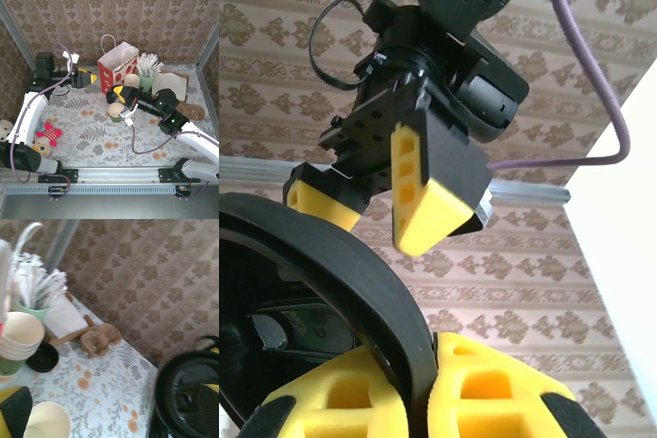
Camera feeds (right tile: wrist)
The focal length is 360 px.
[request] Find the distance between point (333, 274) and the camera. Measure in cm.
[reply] Depth: 6.3 centimetres.
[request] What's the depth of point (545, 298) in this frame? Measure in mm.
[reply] I'd say 781 millimetres.
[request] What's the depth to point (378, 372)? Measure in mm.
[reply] Around 71 millimetres.
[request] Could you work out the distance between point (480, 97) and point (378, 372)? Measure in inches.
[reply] About 10.1 inches, straight-line.
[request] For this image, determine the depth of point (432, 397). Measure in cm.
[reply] Approximately 6.2 centimetres.
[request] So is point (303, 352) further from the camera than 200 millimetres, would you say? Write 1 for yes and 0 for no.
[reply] 0
